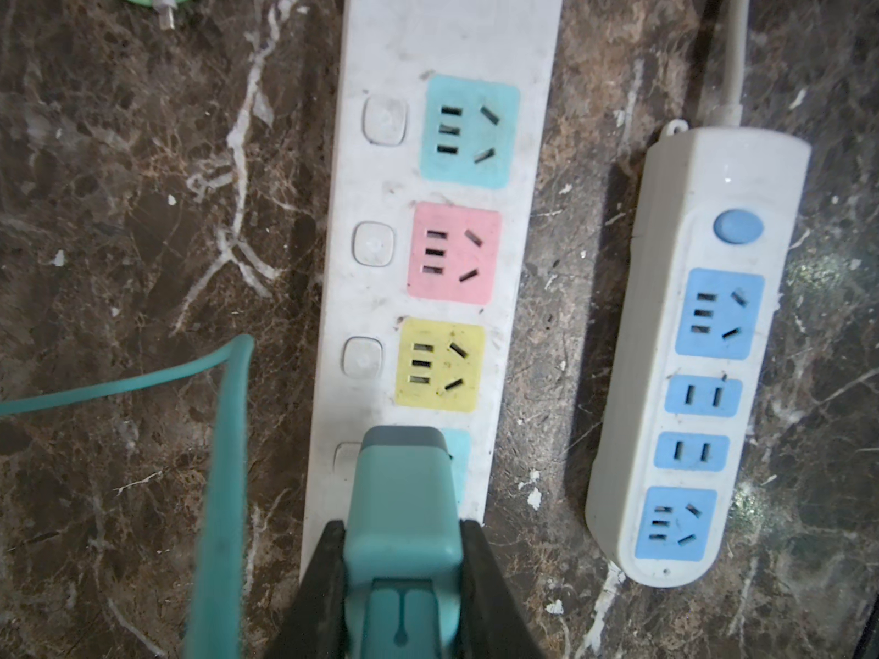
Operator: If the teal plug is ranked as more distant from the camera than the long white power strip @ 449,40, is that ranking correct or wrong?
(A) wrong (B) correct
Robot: (A)
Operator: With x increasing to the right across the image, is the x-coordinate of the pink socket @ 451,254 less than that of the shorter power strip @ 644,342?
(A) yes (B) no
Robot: (A)
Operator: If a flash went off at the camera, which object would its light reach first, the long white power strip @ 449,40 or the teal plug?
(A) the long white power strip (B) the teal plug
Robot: (B)
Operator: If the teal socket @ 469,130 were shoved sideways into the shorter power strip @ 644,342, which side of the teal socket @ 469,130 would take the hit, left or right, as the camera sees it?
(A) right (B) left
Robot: (A)
